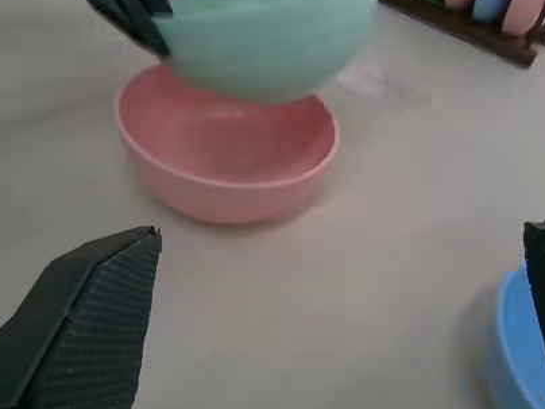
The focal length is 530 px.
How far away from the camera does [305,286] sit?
0.300 metres

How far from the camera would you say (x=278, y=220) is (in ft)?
1.089

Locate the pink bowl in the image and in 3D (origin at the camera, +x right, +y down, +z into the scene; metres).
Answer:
(224, 151), at (-0.032, -0.036, 0.362)

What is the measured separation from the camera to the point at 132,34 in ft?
0.878

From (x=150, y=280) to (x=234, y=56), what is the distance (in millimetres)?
179

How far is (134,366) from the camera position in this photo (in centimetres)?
8.9

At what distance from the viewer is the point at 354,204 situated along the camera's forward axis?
1.167 ft

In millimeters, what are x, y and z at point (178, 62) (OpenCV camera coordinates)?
(-48, -73, 274)

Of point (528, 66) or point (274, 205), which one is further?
point (528, 66)

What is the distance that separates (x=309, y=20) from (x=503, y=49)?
435 mm

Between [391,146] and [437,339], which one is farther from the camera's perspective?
[391,146]

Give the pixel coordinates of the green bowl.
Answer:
(255, 30)

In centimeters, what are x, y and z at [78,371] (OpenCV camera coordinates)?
(-2.4, 2.1, 6.9)

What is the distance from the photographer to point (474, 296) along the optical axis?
0.317 metres

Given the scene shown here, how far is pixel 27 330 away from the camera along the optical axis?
0.066 m

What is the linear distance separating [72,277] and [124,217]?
0.241m

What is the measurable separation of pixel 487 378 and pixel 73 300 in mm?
260

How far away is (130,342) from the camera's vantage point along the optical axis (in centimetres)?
8.7

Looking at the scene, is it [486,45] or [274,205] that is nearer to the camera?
[274,205]
